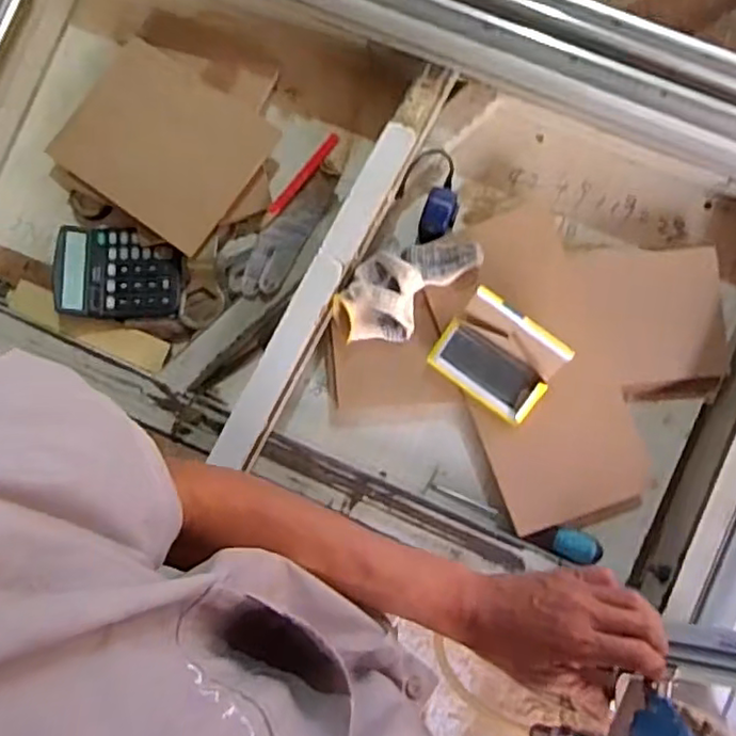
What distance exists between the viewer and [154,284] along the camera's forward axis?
84.2 cm

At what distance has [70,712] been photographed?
0.218 meters

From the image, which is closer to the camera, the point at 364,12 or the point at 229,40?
the point at 364,12

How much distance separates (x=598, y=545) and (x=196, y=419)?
19.56 inches

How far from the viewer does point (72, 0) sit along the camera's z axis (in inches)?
34.54

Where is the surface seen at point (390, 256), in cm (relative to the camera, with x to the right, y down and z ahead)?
(2.7, -13.2, 79.5)

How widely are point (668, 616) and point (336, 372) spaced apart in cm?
45.4

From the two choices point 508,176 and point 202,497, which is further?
point 508,176

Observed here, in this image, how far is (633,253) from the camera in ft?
2.612

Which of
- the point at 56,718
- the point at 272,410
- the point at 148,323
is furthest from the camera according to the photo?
the point at 148,323

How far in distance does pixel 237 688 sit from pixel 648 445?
643mm

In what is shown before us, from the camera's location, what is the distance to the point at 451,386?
2.622 ft

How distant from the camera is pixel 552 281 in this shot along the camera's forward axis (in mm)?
790

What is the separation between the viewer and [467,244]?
783 mm

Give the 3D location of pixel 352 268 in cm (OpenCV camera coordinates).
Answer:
(-1.8, -11.4, 77.0)

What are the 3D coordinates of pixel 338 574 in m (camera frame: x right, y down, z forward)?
(-0.021, 0.150, 0.487)

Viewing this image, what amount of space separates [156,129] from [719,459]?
30.29 inches

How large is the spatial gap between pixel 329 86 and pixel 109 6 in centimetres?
31.1

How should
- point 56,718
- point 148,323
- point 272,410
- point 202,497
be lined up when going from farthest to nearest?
point 148,323 → point 272,410 → point 202,497 → point 56,718

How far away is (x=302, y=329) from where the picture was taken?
76.1cm

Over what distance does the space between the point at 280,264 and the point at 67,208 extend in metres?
0.327

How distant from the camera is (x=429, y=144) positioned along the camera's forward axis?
2.661 feet

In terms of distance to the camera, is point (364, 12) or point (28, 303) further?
point (28, 303)
